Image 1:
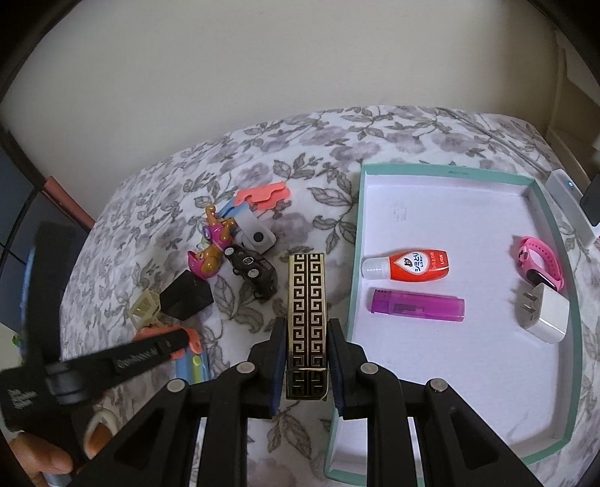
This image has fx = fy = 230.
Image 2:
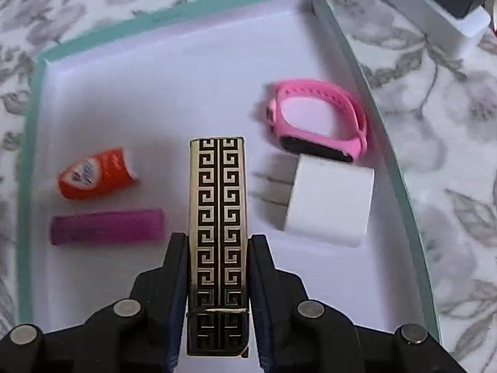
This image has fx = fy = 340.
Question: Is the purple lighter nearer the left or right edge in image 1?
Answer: Right.

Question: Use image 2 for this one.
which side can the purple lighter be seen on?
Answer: Left.

